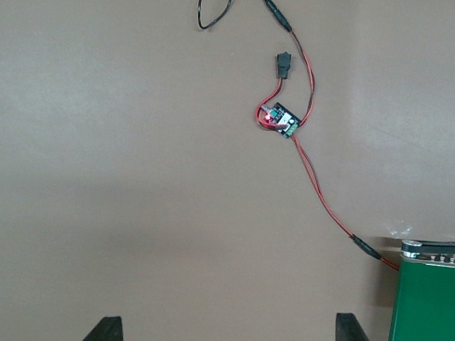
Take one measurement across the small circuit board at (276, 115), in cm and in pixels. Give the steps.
Physical span ~ 6.2 cm
Opposite edges: (264, 106), (295, 130)
Apparent span = sqrt((295 - 264)**2 + (130 - 106)**2) = 39 px
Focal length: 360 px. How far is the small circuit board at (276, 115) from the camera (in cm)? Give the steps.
Depth = focal length * physical span / apparent span = 360 * 6.2 / 39 = 57.2 cm
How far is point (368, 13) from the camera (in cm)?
54.9
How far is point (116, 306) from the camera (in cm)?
60.5
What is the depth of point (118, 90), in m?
0.568
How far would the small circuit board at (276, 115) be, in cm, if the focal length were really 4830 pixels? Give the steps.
Depth = focal length * physical span / apparent span = 4830 * 6.2 / 39 = 767.8 cm
